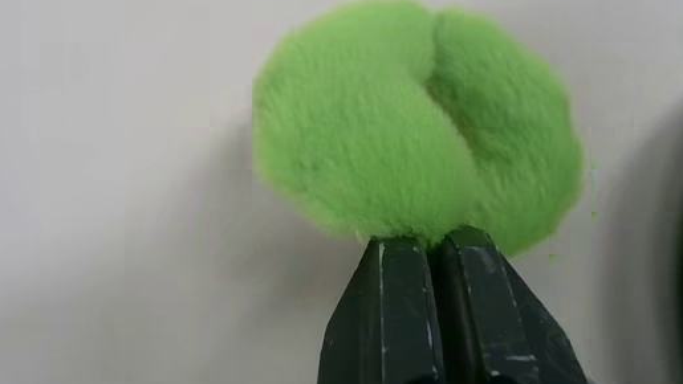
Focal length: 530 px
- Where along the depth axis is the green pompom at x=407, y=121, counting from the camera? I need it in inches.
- The green pompom at x=407, y=121 appears at a camera distance of 3.6 in.
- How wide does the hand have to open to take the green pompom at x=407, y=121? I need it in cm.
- The real width of the green pompom at x=407, y=121 is roughly 6.5 cm.
